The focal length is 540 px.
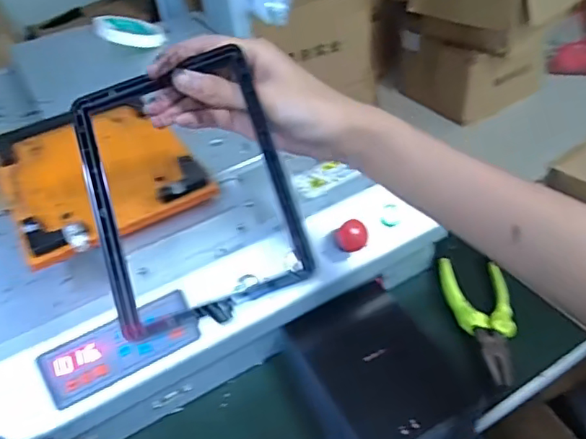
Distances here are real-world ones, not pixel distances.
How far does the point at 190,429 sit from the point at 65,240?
19.8 centimetres

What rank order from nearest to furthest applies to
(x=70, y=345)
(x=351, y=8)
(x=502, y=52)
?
(x=70, y=345)
(x=351, y=8)
(x=502, y=52)

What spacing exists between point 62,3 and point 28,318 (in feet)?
6.358

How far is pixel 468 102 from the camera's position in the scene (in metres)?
2.157

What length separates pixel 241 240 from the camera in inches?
18.29

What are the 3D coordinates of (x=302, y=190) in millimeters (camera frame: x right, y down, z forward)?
(9, -27, 516)

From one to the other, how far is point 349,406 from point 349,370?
33 millimetres

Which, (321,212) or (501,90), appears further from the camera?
(501,90)

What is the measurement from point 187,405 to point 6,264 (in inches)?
7.91

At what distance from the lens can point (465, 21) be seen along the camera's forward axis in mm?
1910

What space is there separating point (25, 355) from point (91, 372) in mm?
49

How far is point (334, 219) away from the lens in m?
0.498

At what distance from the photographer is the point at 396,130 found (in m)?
0.342

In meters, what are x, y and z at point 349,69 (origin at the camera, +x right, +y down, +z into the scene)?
(0.188, -0.496, 1.795)

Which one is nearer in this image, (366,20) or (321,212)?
(321,212)

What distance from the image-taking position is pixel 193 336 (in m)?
0.440

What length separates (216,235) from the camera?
1.517 ft

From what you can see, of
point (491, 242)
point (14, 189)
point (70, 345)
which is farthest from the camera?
point (14, 189)

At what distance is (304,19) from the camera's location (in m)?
1.697

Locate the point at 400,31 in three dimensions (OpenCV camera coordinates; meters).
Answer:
(0.435, -0.764, 2.200)

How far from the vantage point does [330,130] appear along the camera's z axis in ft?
1.172

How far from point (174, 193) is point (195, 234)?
44 millimetres

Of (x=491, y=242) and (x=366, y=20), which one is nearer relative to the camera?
(x=491, y=242)
